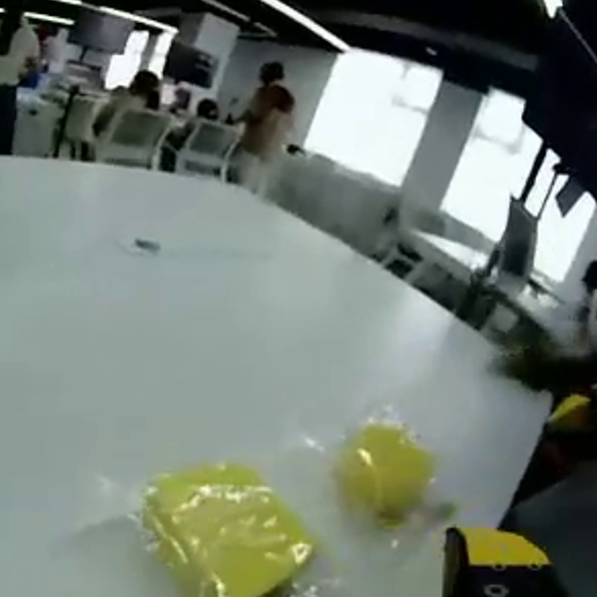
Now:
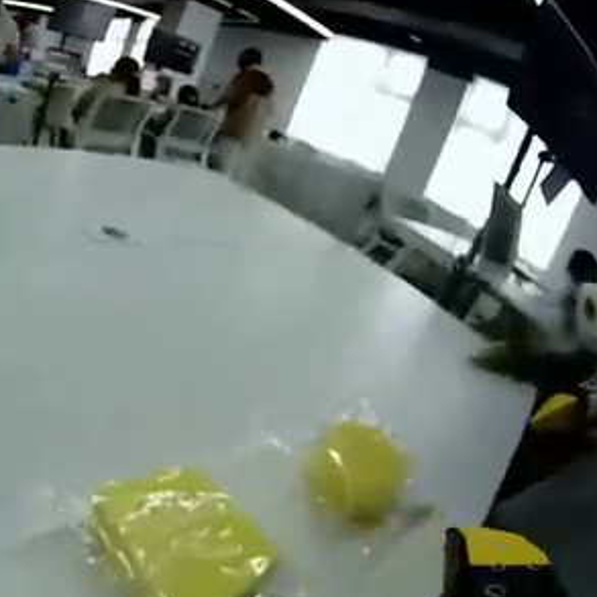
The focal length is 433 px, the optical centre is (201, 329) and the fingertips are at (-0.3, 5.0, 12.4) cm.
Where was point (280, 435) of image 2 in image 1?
[312, 436]
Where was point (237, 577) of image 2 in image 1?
[280, 563]
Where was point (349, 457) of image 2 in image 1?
[378, 456]
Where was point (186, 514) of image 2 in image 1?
[233, 505]
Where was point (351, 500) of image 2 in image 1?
[380, 496]
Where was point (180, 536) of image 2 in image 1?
[228, 525]
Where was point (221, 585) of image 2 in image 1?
[266, 570]
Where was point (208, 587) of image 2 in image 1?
[255, 572]
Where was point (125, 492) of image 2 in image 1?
[177, 484]
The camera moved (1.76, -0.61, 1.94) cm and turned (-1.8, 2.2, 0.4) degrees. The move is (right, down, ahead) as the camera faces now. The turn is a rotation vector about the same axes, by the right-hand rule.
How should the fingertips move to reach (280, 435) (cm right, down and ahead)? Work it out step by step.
In image 1: (312, 436)
Lens distortion: too large to triangulate
Depth by eye ≈ 35.4 cm
Right of the camera ≈ 6.7 cm
Down from the camera ≈ 8.9 cm
Offset = (right, down, depth) - fingertips = (6.7, 8.9, 35.4) - (-0.3, 5.0, 12.4) = (7.0, 3.9, 23.0) cm
Is that point where the fingertips would close? no
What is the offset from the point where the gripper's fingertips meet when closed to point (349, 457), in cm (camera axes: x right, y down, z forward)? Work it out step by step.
In image 1: (378, 456)
Lens distortion: too large to triangulate
Depth by eye ≈ 29.3 cm
Right of the camera ≈ 10.7 cm
Down from the camera ≈ 9.3 cm
Offset = (right, down, depth) - fingertips = (10.7, 9.3, 29.3) - (-0.3, 5.0, 12.4) = (11.0, 4.3, 16.9) cm
Is that point where the fingertips would close? no
